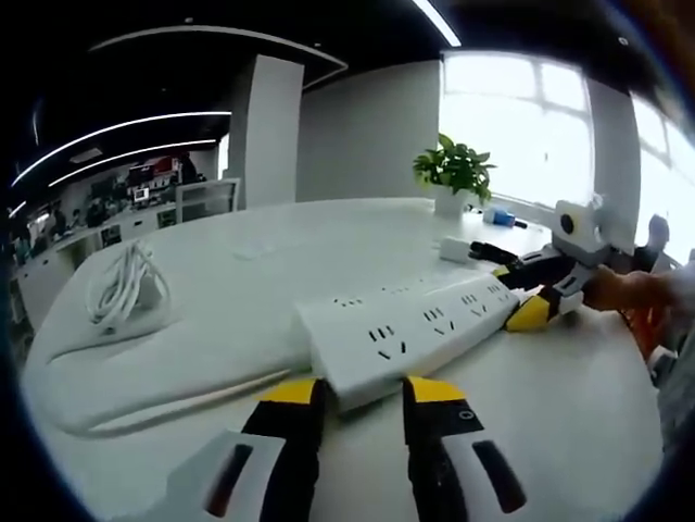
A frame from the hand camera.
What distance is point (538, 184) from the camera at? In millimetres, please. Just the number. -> 1616
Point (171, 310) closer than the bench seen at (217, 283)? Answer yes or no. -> Yes.
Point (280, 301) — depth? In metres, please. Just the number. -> 0.22
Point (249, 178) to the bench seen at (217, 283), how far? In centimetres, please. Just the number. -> 256
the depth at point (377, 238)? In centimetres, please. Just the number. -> 46
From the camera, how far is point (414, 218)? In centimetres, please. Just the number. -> 75
